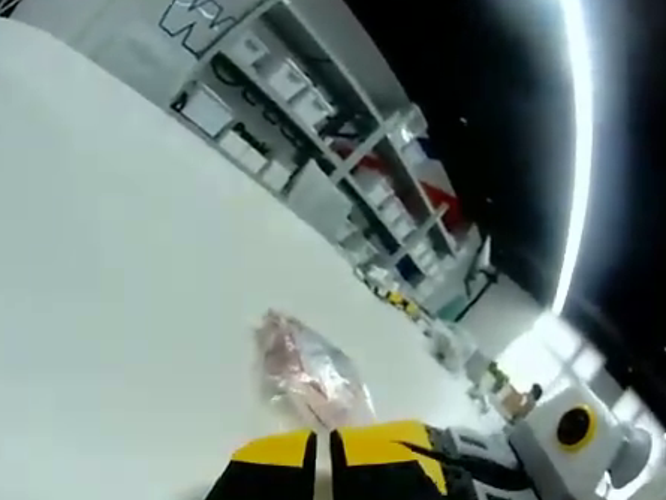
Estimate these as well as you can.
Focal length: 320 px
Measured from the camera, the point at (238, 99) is 256.2 cm away.
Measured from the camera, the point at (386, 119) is 292.8 cm away.
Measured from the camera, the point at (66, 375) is 6.6 cm away.
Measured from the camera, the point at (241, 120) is 268.8 cm away.
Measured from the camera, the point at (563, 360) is 399.1 cm away.
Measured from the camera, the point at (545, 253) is 405.9 cm away.
